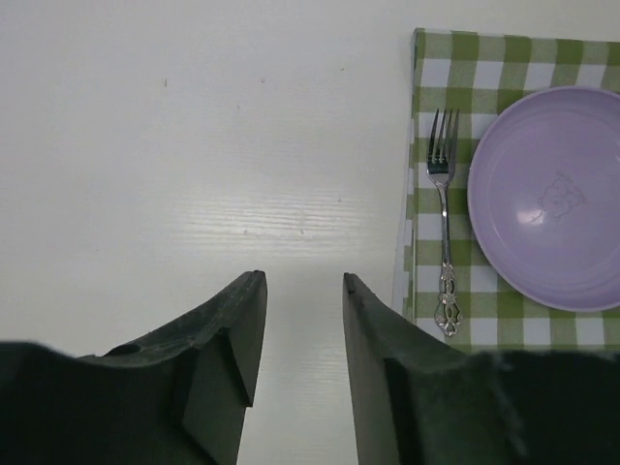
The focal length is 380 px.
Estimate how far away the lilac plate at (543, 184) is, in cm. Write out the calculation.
Real size ≈ 18.8 cm
Edge pixels: (543, 91), (543, 303)
Size in pixels = 303 − 91 = 212 px
Distance from the camera = focal length × real size ÷ size in pixels = 380 × 18.8 ÷ 212 = 33.7 cm
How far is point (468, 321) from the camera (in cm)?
34.7
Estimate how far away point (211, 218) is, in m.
0.349
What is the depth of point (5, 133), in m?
0.348
